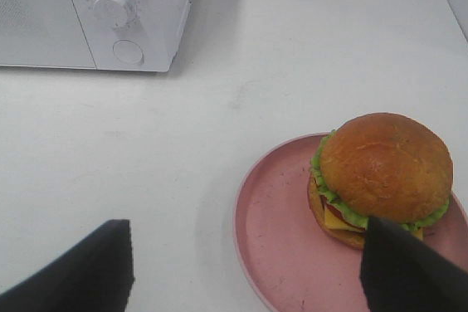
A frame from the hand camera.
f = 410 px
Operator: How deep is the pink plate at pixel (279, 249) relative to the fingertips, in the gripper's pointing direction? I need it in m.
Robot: 0.217
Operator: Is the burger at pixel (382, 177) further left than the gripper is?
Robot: Nope
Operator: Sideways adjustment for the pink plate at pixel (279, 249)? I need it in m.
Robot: 0.034 to the right
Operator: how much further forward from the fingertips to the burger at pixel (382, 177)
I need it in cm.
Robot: 18.4
